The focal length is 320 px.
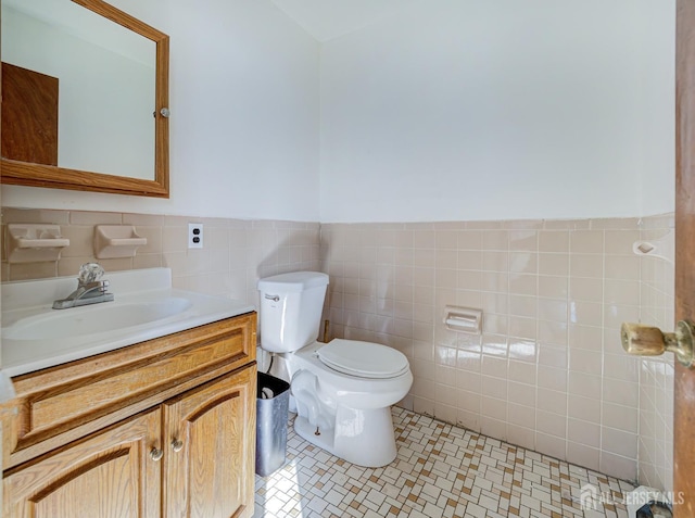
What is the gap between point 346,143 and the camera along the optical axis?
2.08 m

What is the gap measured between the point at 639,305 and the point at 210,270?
189 cm

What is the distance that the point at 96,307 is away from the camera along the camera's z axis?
1.00 metres

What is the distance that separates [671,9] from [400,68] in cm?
115

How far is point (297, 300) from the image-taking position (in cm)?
161

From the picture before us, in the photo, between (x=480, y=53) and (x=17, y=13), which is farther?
(x=480, y=53)

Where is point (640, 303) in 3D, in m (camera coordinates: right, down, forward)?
(1.23, 0.19, 1.33)

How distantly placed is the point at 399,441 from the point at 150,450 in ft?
4.00

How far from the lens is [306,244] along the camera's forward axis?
6.81ft

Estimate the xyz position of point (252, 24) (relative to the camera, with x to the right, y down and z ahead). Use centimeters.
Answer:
(-51, -125, 168)

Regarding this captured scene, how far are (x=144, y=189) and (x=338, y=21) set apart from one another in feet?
5.23

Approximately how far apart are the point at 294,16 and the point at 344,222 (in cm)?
127

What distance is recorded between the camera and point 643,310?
4.26 ft

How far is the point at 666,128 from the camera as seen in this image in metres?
1.08

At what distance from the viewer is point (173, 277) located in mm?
1326

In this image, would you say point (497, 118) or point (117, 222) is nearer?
point (117, 222)

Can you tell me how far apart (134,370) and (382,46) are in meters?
2.10

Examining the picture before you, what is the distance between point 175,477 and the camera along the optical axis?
838mm

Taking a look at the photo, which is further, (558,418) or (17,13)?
(558,418)

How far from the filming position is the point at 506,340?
5.26 ft

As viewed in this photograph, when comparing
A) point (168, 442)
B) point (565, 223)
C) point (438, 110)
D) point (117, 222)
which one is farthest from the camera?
point (438, 110)

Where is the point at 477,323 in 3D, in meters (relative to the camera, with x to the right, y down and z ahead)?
(0.66, 0.33, 1.61)

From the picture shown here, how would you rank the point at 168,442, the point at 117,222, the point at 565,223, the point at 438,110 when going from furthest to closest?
the point at 438,110 → the point at 565,223 → the point at 117,222 → the point at 168,442
